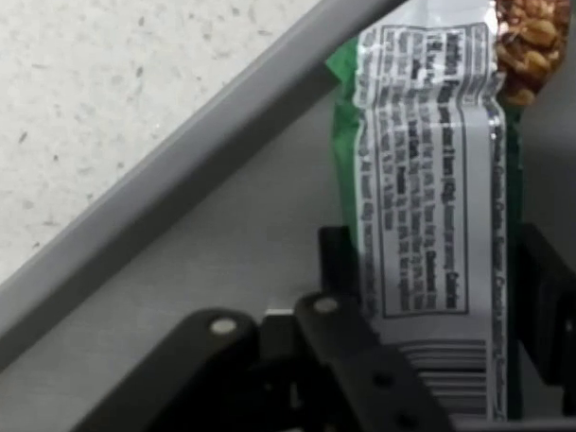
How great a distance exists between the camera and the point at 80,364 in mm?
220

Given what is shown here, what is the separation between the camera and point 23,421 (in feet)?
0.741

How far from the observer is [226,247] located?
0.207 m

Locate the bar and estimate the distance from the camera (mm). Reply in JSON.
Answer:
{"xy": [425, 147], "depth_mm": 146}

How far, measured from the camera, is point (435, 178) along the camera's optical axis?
147 millimetres

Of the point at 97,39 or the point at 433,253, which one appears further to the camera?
the point at 97,39

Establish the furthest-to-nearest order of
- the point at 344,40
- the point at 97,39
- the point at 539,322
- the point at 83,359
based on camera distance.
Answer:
the point at 83,359 > the point at 97,39 > the point at 344,40 > the point at 539,322

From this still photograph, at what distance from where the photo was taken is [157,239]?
207mm

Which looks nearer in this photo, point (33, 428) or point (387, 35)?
point (387, 35)

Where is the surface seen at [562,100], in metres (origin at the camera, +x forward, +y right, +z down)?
(0.192, 0.077, -0.033)

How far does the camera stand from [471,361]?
156 millimetres

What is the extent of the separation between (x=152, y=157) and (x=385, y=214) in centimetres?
6.9

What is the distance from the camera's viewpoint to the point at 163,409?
0.101 meters

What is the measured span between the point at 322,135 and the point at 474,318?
7.0 cm

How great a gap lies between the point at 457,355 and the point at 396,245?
0.096ft

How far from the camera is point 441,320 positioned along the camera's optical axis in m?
0.155

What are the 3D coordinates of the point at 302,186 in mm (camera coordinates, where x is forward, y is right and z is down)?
(201, 4, -9)

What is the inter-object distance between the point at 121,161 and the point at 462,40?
0.348 ft
